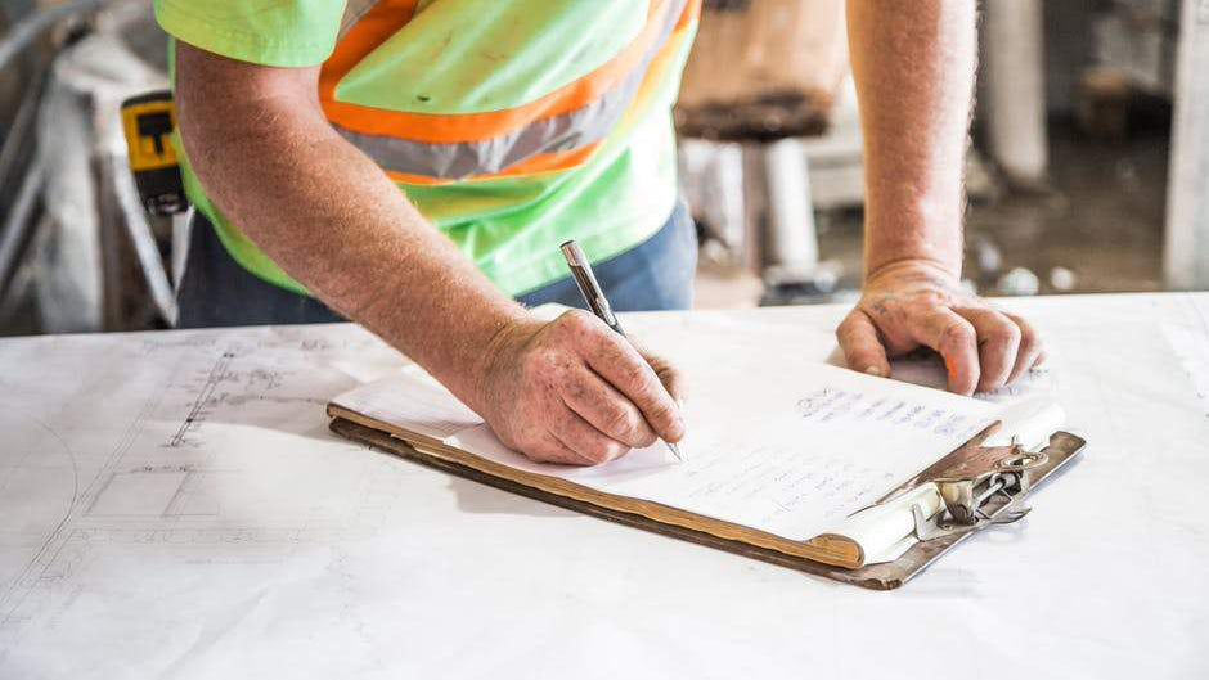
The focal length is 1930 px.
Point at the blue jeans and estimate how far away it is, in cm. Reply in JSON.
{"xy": [277, 304], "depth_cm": 131.8}
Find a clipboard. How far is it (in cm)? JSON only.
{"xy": [956, 481], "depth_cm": 91.4}
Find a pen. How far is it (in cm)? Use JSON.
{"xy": [598, 301], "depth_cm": 103.9}
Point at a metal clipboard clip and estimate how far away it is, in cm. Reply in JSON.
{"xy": [980, 492], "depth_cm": 92.2}
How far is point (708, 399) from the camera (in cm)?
105.3
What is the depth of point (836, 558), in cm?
88.0
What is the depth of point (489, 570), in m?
0.90
